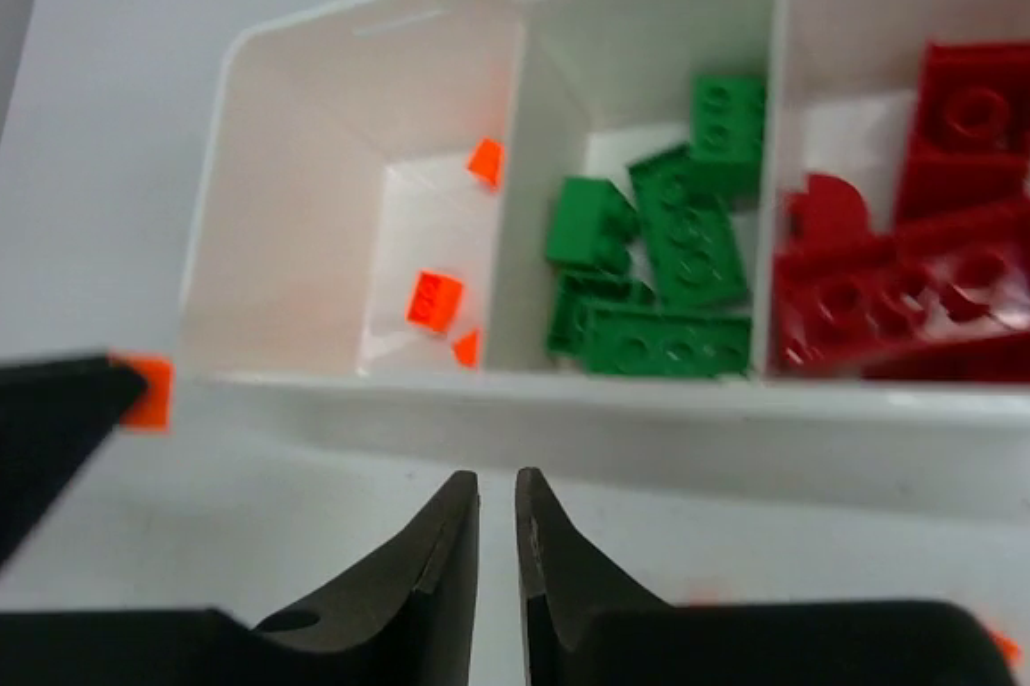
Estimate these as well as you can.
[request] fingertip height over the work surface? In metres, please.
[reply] approx. 0.127 meters
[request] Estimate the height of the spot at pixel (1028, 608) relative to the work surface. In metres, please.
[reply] approx. 0.000 meters
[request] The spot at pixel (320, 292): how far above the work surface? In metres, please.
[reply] approx. 0.030 meters
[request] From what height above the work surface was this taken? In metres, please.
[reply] approx. 0.258 meters
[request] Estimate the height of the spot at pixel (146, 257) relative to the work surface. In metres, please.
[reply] approx. 0.000 meters
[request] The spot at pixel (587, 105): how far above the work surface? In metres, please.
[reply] approx. 0.019 meters
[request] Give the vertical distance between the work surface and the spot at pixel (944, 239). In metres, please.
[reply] approx. 0.061 meters
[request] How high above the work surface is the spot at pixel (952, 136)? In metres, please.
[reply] approx. 0.046 meters
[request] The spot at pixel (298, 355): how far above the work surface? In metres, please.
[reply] approx. 0.038 meters
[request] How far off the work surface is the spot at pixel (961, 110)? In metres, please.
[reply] approx. 0.045 meters
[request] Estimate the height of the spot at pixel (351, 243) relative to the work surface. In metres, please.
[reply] approx. 0.017 meters
